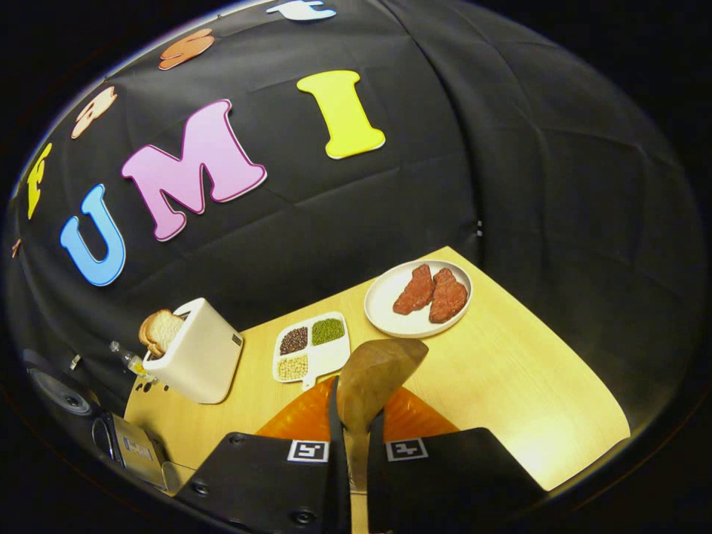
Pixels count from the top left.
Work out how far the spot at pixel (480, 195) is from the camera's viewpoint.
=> 682 millimetres
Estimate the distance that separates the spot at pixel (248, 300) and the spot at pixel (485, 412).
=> 624 millimetres
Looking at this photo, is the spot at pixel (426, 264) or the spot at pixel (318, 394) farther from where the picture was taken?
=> the spot at pixel (426, 264)
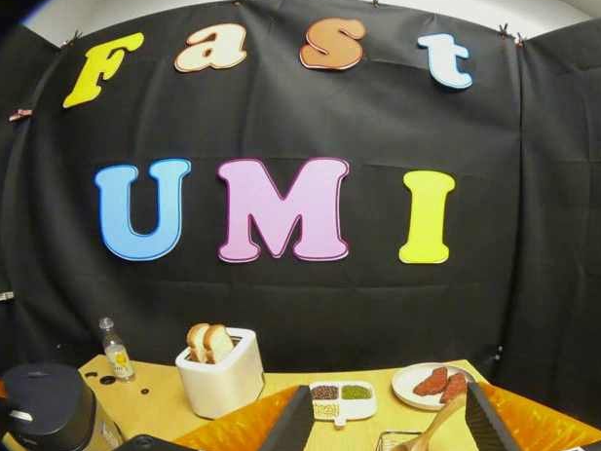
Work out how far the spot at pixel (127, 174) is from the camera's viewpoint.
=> 799 millimetres
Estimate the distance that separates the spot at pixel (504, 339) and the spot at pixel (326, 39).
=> 1349 millimetres
